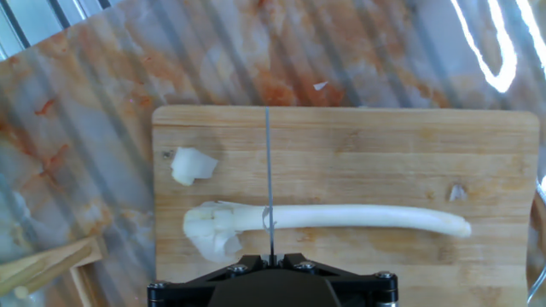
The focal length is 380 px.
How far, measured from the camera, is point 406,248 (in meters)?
0.345

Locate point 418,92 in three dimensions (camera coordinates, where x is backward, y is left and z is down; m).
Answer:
(-0.352, -0.129, -0.061)

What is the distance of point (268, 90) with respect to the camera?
0.349 m

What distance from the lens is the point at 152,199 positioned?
356 mm

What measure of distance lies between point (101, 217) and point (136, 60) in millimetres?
146

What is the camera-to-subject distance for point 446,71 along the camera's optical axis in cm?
35.1

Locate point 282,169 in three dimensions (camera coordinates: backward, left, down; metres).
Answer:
(-0.338, -0.006, 0.009)

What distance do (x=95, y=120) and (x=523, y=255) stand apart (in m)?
0.404

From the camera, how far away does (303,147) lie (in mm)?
337

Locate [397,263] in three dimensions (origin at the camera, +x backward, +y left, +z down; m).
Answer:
(-0.347, -0.108, 0.093)

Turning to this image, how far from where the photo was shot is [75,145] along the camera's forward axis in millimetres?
350

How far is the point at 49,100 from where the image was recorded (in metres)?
0.346

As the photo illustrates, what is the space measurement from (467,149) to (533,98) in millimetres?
86

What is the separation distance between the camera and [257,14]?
34.4 cm

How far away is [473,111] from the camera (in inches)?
13.25

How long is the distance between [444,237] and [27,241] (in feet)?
1.245

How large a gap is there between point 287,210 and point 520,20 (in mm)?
272

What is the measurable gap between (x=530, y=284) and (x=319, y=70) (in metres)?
0.285
